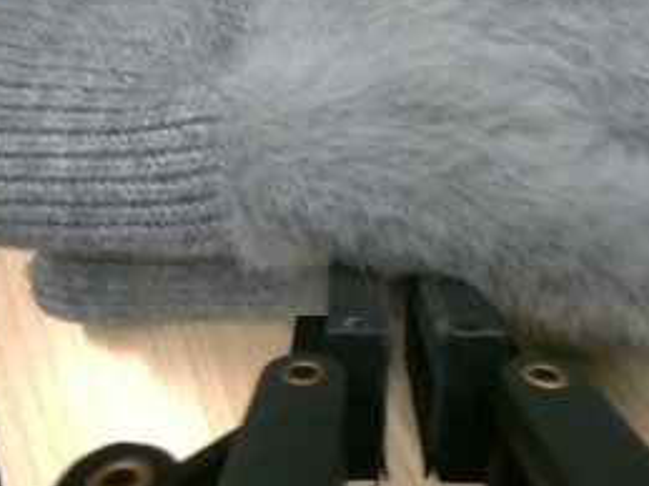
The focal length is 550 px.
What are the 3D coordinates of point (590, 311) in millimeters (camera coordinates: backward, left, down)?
(-83, -41, 11)

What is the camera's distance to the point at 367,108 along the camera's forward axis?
0.083 metres

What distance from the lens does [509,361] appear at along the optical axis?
0.227 feet

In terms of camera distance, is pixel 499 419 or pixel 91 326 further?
pixel 91 326

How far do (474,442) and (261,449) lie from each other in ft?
0.108

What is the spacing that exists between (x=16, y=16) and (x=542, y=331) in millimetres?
103

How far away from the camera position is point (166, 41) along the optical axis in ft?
0.301

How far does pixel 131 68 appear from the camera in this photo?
3.51 inches

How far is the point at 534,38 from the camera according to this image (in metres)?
0.086

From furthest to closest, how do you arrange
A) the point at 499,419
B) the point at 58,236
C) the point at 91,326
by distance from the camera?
the point at 91,326
the point at 58,236
the point at 499,419

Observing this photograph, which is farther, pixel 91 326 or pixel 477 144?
pixel 91 326

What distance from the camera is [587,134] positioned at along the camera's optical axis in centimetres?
8.3

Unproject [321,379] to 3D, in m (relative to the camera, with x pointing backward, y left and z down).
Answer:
(-0.066, 0.000, 0.017)

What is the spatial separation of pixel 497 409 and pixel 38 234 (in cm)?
7.3

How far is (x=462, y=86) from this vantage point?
84mm

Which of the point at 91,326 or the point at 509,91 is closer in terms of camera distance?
the point at 509,91

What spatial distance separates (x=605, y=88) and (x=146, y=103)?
0.238 ft

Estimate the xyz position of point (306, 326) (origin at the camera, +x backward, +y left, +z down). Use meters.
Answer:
(-0.088, 0.003, 0.014)

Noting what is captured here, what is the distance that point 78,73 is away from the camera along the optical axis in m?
0.090

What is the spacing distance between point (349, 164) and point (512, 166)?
0.024m

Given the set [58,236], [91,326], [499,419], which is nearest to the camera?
[499,419]

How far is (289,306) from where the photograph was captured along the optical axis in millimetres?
112

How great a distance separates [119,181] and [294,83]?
3.1cm
